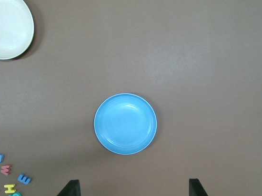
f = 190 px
side offset the blue plate at pixel 125,123 (m; use signs: + is right): -0.056
estimated depth of the blue plate at pixel 125,123 (m): 0.602
